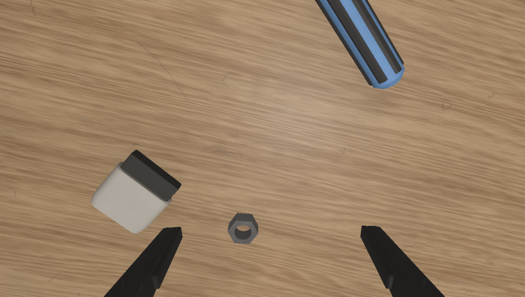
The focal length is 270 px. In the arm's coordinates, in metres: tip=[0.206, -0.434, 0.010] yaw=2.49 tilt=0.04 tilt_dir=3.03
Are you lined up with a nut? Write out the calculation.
Nut: pixel (242, 234)
Spot straight below the gripper: (265, 159)
Gap right in the picture ≈ -0.016 m
Gap up in the picture ≈ -0.049 m
Picture right, in the arm's axes = (cos(yaw), sin(yaw)) = (cos(2.49), sin(2.49)) = (-0.795, 0.606)
Picture up, in the arm's axes = (-sin(yaw), cos(yaw)) = (-0.606, -0.795)
Move = gap right · picture right + gap up · picture up = -0.016 · (-0.795, 0.606) + (-0.049) · (-0.606, -0.795) = (0.042, 0.029) m
Goal = tip + move = (0.206, -0.434) + (0.042, 0.029) = (0.248, -0.405) m
Distance to move = √(0.042² + 0.029²) = 0.051 m
Lined up (within 0.02 m)? 0.051 ≥ 0.02, so no
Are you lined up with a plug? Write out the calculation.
Plug: pixel (135, 192)
Spot straight below the gripper: (265, 159)
Gap right in the picture ≈ -0.073 m
Gap up in the picture ≈ -0.013 m
Picture right, in the arm's axes = (cos(yaw), sin(yaw)) = (cos(2.49), sin(2.49)) = (-0.795, 0.606)
Picture up, in the arm's axes = (-sin(yaw), cos(yaw)) = (-0.606, -0.795)
Move = gap right · picture right + gap up · picture up = -0.073 · (-0.795, 0.606) + (-0.013) · (-0.606, -0.795) = (0.066, -0.034) m
Goal = tip + move = (0.206, -0.434) + (0.066, -0.034) = (0.272, -0.468) m
Distance to move = √(0.066² + (-0.034)²) = 0.074 m
Lined up (within 0.02 m)? 0.074 ≥ 0.02, so no
